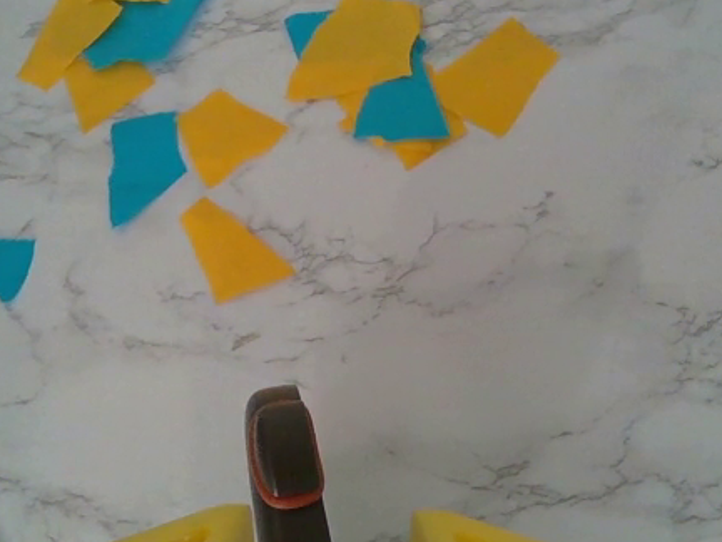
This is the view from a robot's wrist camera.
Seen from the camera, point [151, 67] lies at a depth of 0.379 meters.
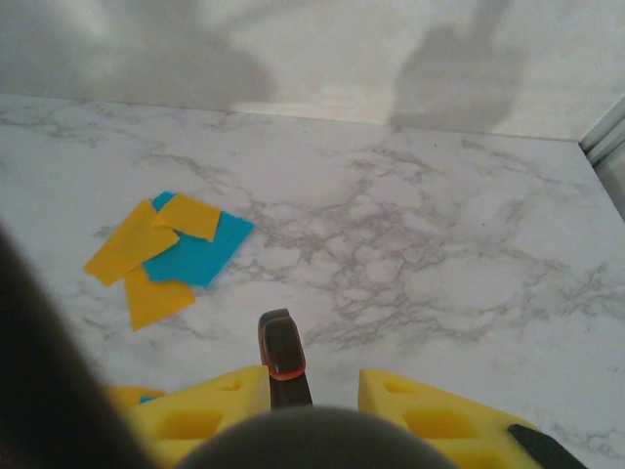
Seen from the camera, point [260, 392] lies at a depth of 0.079 meters.
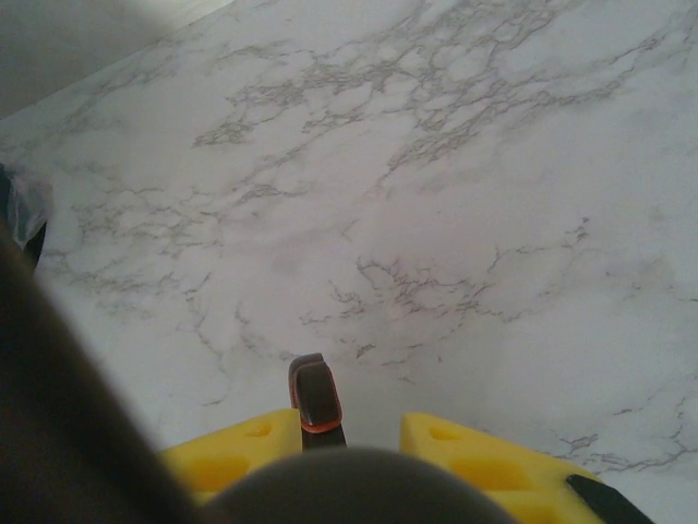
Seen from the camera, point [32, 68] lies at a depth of 0.491 meters.
